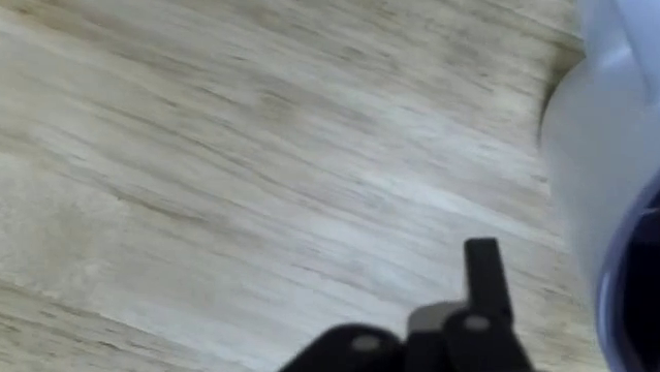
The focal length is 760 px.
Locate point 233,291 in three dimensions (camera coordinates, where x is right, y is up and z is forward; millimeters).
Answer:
(-37, -41, 302)

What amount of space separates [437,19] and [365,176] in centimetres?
6.3

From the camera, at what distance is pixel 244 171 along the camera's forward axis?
0.285 metres

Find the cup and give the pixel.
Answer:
[594, 147]

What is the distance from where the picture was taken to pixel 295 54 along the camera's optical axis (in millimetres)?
268

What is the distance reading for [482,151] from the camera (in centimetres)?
27.2

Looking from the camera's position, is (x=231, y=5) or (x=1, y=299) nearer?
(x=231, y=5)

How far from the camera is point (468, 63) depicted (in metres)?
0.262

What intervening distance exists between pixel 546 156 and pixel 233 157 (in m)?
0.113

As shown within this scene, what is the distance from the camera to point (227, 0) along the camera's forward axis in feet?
0.869

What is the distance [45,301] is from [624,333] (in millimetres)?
235

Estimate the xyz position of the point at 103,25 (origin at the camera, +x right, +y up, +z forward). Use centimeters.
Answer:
(-7.6, 5.5, 27.3)

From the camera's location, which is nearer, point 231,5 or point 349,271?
point 231,5

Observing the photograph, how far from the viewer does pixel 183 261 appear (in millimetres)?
300

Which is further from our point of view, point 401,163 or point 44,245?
point 44,245

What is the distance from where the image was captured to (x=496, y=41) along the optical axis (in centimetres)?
25.8

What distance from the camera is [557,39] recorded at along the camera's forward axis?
0.256 m

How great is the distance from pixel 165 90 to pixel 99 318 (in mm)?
98
